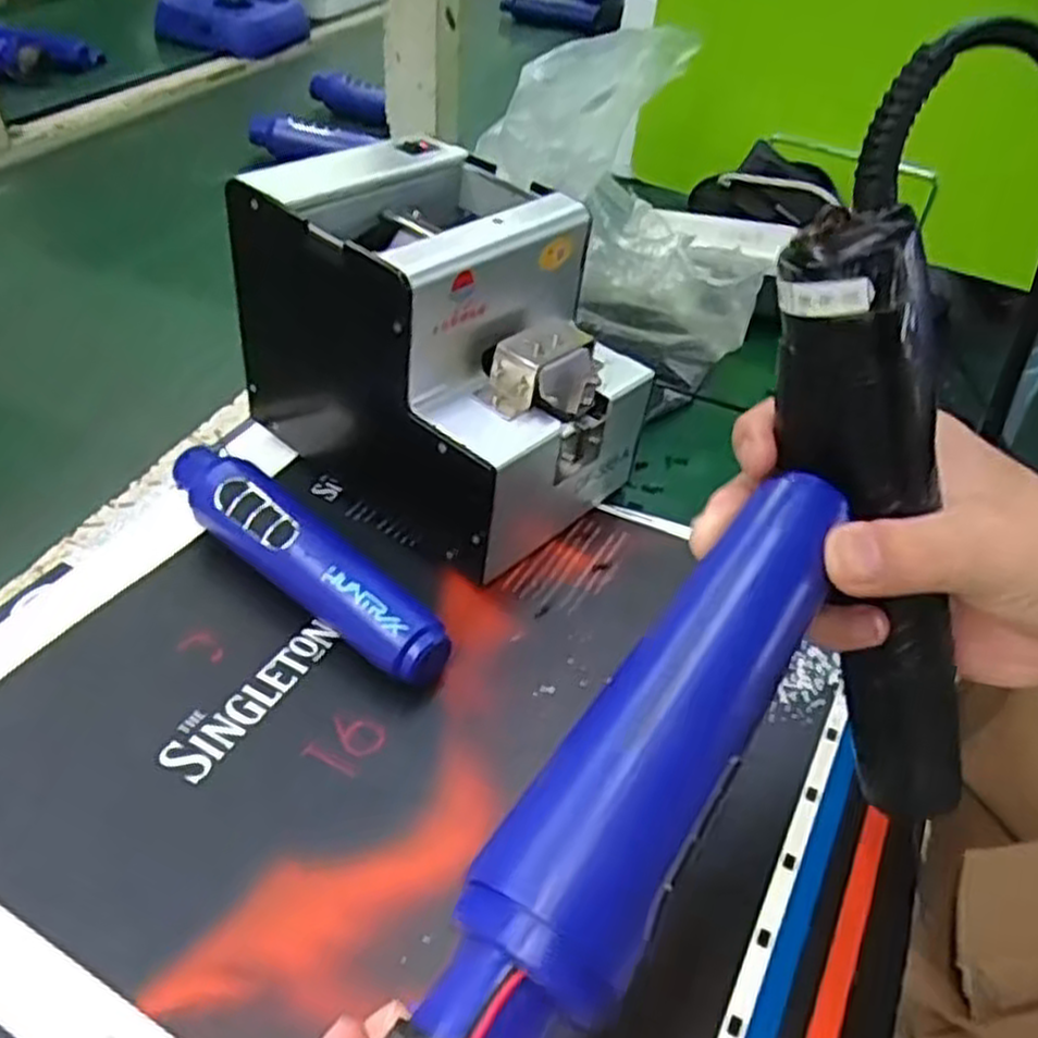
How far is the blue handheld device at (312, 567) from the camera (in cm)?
40.4
